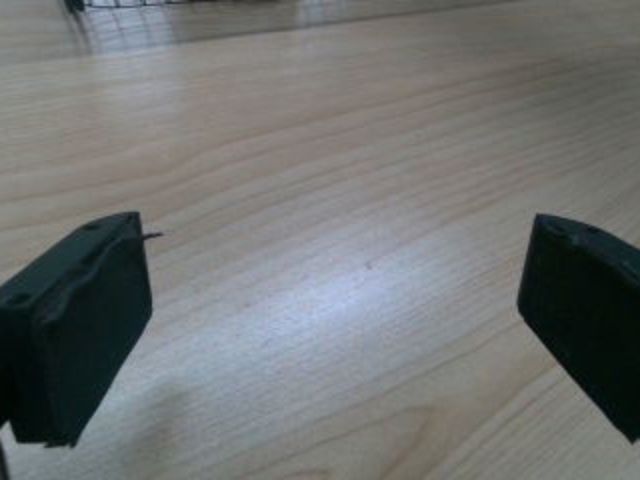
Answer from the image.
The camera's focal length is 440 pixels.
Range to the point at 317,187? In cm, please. 18.5 centimetres
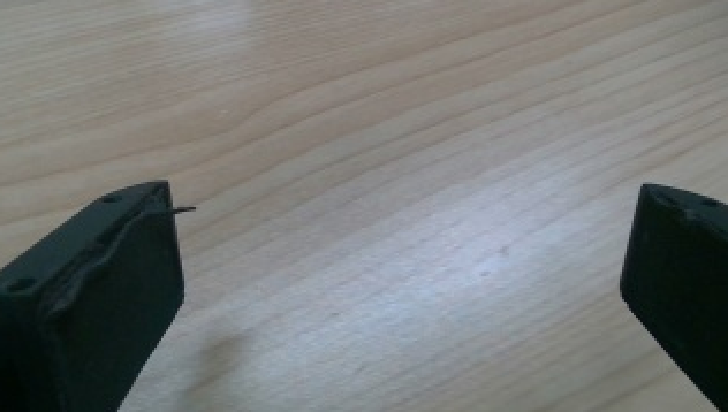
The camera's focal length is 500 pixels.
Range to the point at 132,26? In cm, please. 17.2 centimetres
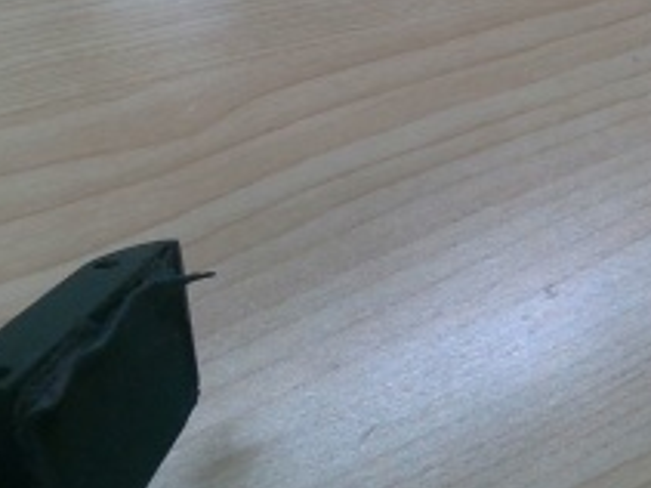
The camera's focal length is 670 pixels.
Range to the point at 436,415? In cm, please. 12.5 centimetres
